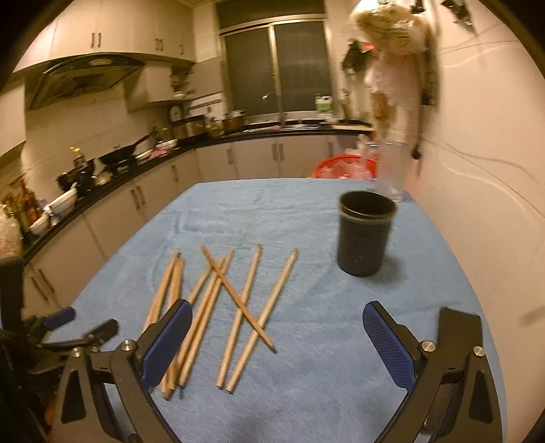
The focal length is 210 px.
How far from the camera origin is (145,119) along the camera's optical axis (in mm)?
1446

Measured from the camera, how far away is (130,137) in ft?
4.44

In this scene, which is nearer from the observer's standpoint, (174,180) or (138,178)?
(138,178)

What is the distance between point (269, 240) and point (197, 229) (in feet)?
0.52

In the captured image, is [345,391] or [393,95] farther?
[393,95]

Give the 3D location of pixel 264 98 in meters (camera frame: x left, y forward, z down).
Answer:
(0.111, 1.771, -1.432)

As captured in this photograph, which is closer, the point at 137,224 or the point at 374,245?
the point at 374,245

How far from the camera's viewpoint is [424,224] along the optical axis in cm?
40.0

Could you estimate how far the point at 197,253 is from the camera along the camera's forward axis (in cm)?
34.5

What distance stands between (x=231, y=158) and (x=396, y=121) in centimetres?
124.7

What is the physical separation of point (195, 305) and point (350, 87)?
79.86 inches

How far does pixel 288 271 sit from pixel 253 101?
211.4 centimetres

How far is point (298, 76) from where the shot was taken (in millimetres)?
1587

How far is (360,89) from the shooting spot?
1.29 metres

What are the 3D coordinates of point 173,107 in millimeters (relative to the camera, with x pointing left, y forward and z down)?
(1044, 1640, -1361)

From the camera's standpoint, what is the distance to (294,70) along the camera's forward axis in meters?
1.55

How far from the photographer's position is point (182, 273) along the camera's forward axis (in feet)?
1.00

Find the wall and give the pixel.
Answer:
[477, 170]
